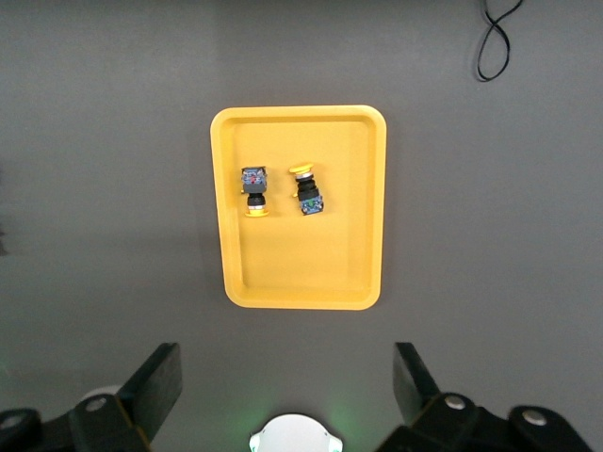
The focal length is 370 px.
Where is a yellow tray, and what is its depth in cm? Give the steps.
Position in the image: (292, 259)
Edge pixels: (298, 106), (298, 308)
Span in the image = 308 - 106 = 202 px
True span ≈ 33.5 cm
Distance = focal length × true span / span in the image = 370 × 33.5 / 202 = 61.4 cm
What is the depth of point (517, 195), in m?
0.572
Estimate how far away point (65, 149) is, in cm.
61.8
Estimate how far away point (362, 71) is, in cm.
54.1
